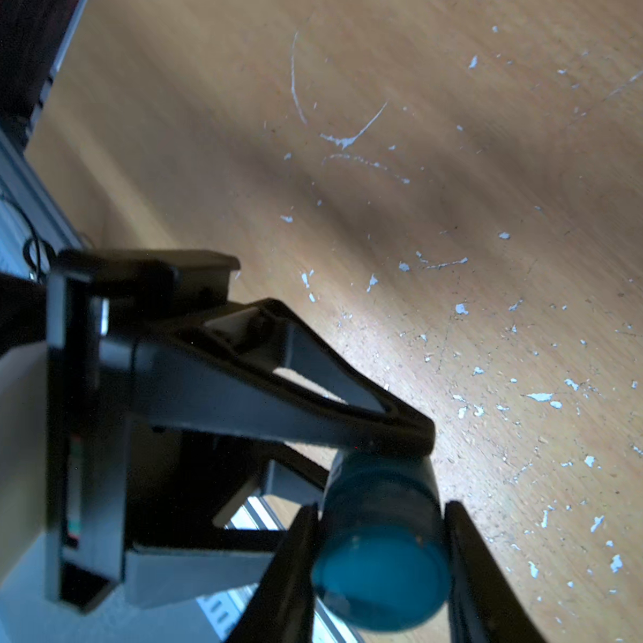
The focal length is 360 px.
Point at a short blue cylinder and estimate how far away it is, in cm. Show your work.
Pixel: (380, 562)
Edges: (323, 539), (446, 547)
Size in the image = √((446 - 323)² + (547 - 539)²) = 123 px
Real size ≈ 2.7 cm
Distance = focal length × real size / size in the image = 360 × 2.7 / 123 = 7.9 cm
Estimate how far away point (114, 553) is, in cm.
9.9
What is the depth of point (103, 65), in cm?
35.5
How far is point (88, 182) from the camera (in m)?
0.373
